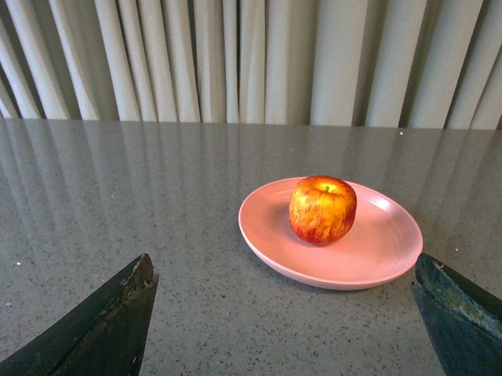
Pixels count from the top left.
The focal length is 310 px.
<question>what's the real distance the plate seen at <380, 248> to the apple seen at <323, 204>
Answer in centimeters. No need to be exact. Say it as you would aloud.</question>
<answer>Nine centimetres.</answer>
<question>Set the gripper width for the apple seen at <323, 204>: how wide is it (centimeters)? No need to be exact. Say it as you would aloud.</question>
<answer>Seven centimetres.</answer>
